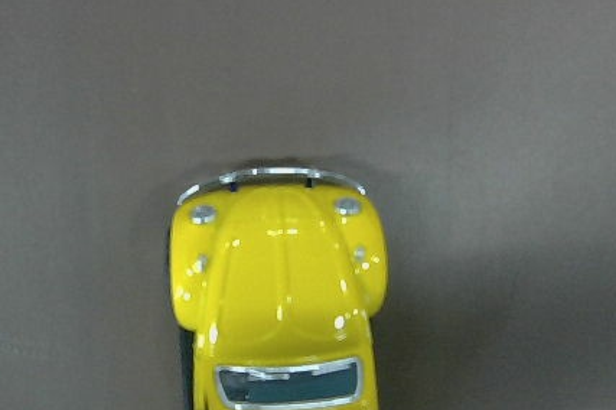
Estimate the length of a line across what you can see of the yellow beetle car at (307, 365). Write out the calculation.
Real span ~ 3.6 cm
Edge pixels: (192, 365), (374, 365)
Apparent span = 374 - 192 = 182 px
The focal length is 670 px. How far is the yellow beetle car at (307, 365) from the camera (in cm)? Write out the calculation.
Depth = focal length * real span / apparent span = 670 * 3.6 / 182 = 13.3 cm
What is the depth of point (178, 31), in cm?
15.2
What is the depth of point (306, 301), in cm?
13.2
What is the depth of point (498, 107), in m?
0.158
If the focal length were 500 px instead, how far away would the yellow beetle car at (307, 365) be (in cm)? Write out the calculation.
Depth = focal length * real span / apparent span = 500 * 3.6 / 182 = 9.9 cm
